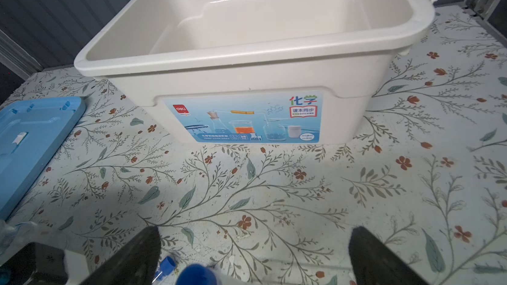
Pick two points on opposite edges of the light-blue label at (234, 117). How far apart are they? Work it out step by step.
Physical span ≈ 17.9 cm
Edge pixels: (177, 118), (321, 116)
Span in the image = √((321 − 177)² + (118 − 116)²) = 144 px
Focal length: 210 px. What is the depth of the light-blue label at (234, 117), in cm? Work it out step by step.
Distance = focal length × physical span ÷ span in the image = 210 × 17.9 ÷ 144 = 26.1 cm
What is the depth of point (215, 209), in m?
0.269
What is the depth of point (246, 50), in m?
0.158
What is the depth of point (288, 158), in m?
0.289
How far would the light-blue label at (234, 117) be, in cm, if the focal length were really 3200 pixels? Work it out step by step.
Distance = focal length × physical span ÷ span in the image = 3200 × 17.9 ÷ 144 = 397.8 cm
